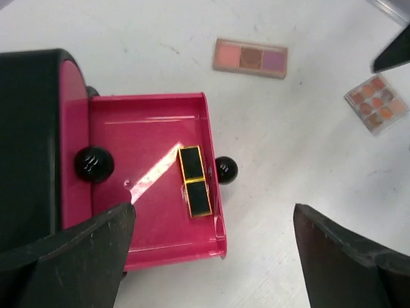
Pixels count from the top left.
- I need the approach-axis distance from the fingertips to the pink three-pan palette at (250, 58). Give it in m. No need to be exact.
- 0.32 meters
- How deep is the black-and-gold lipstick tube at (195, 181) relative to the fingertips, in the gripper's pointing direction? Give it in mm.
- 105 millimeters
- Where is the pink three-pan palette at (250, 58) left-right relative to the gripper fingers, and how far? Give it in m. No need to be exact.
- right: 0.04 meters
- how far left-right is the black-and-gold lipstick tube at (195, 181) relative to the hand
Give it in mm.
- left: 24 millimeters
